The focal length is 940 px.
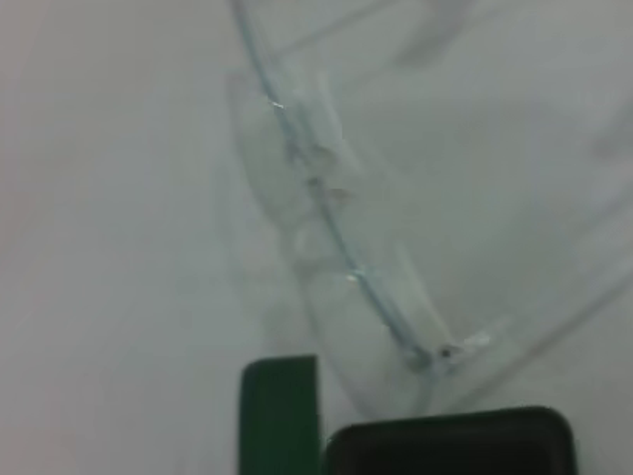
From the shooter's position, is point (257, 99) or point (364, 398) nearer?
point (364, 398)

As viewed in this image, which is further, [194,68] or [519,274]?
[194,68]

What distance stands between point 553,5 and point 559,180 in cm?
6.3

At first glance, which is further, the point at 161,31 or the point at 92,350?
the point at 161,31

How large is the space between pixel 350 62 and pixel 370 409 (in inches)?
4.67

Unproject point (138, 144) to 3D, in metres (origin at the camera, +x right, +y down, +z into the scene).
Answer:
(-0.061, -0.032, 0.325)

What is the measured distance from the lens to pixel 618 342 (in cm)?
25.2

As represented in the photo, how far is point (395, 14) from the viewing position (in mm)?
318

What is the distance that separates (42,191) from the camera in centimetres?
32.8

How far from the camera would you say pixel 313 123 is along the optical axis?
309 mm

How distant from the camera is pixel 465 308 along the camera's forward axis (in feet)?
0.88

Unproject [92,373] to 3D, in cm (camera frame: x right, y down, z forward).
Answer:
(-6.9, 4.2, 29.3)

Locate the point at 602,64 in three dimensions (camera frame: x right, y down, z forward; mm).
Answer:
(87, -53, 289)

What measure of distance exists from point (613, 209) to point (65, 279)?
17.3 centimetres

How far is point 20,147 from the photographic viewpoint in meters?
0.34

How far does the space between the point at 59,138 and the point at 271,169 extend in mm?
82

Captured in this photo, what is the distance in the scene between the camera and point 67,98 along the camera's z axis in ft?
1.12

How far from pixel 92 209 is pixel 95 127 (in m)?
0.03

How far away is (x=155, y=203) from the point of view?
1.026 feet

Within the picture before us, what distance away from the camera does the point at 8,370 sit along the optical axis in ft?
0.99

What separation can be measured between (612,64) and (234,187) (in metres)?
0.12
